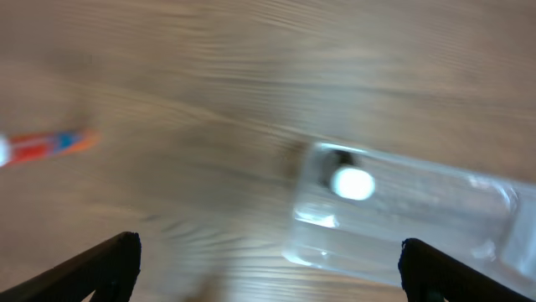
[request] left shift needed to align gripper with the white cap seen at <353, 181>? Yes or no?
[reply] no
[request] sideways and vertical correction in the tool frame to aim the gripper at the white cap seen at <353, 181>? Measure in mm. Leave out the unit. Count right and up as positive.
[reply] [79, -65]
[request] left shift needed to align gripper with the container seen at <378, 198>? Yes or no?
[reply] no
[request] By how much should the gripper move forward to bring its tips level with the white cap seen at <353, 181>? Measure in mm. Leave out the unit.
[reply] 145
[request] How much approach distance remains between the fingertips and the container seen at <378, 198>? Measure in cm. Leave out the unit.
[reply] 23.5
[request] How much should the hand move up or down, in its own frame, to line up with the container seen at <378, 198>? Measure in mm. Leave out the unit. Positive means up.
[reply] -149
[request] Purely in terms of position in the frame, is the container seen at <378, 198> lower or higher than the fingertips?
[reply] higher
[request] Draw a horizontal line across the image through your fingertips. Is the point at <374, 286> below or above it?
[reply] below
